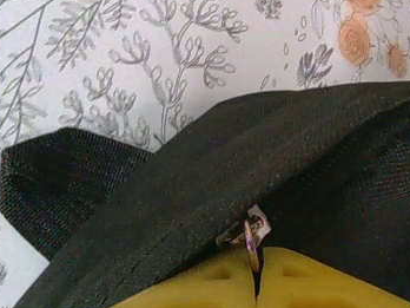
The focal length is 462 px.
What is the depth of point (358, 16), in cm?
28.2
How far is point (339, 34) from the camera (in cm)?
27.0
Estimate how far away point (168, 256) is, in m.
0.08
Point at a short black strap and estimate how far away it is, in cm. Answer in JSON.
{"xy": [64, 174], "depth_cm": 16.5}
